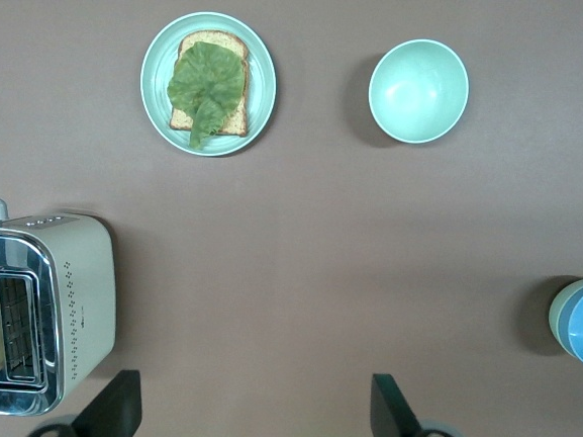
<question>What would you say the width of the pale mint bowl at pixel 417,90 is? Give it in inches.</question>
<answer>5.3in</answer>
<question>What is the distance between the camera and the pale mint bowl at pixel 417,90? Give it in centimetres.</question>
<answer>57.0cm</answer>
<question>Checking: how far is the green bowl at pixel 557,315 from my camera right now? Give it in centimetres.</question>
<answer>59.1cm</answer>
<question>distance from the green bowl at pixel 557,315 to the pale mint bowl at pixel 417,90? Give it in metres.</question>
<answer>0.400m</answer>
